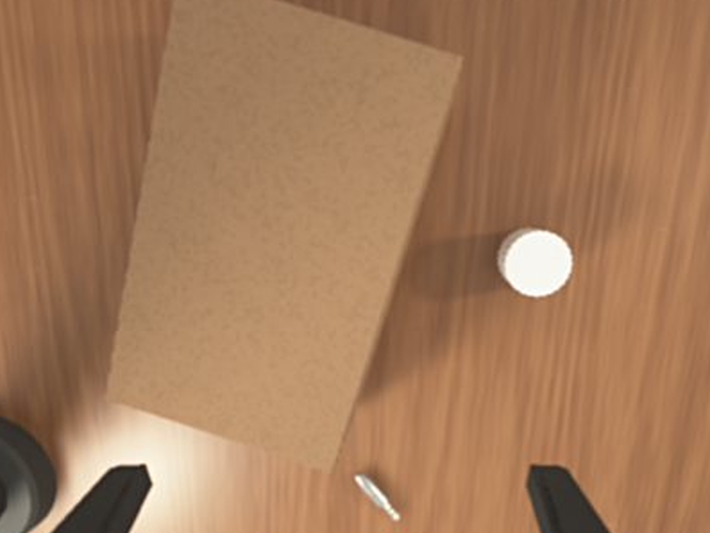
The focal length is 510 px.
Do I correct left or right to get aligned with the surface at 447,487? right
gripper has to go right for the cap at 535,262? yes
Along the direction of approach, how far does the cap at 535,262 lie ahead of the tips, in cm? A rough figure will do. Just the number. 15
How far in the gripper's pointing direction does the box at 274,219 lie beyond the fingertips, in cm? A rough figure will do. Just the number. 12
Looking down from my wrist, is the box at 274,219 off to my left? yes
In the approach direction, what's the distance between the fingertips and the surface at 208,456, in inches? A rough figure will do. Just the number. 6
